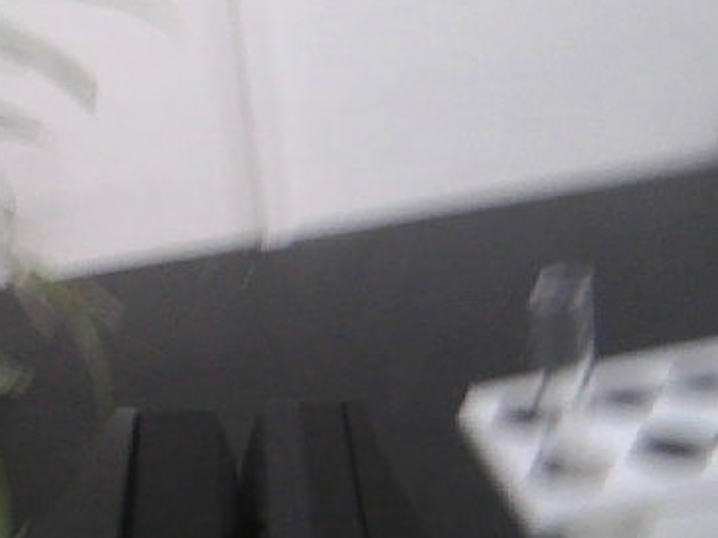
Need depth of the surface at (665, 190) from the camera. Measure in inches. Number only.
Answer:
34.1
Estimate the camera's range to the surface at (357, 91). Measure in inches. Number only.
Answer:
32.3
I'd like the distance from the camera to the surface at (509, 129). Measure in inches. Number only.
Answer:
34.1
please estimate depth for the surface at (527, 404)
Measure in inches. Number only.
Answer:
13.9
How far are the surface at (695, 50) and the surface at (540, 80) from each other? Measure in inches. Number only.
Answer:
5.4
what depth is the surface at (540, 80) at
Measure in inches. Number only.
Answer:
33.7
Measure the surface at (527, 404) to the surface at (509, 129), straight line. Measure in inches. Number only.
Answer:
21.4
